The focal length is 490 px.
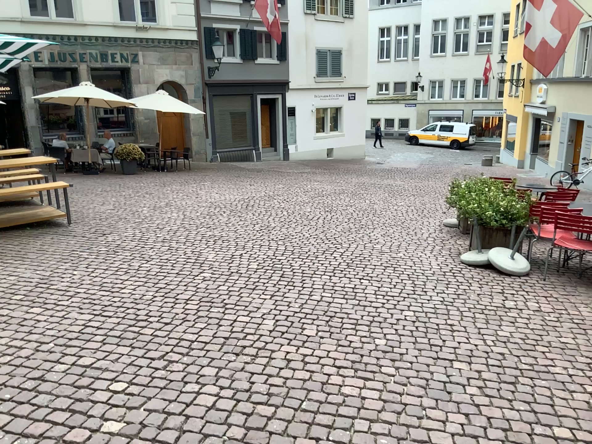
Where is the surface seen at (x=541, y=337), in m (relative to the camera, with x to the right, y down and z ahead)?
(1.96, 0.90, 3.85)

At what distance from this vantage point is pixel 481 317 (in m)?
4.25

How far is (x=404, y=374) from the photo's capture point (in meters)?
3.14

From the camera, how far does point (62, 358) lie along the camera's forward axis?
320 cm

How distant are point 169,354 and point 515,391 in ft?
7.30

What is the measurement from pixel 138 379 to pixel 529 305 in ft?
11.6

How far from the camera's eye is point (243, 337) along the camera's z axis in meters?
3.66

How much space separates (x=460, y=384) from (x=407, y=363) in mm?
382

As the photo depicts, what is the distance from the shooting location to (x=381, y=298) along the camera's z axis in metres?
4.68

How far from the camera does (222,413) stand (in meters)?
2.62

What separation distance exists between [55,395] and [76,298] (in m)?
1.79

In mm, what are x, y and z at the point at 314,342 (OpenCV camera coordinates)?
(173, 885, 3627)

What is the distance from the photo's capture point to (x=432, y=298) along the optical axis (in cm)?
471

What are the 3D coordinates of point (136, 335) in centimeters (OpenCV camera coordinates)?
(-113, 83, 361)

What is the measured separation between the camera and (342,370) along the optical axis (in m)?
3.19

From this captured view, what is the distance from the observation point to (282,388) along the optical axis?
9.59ft
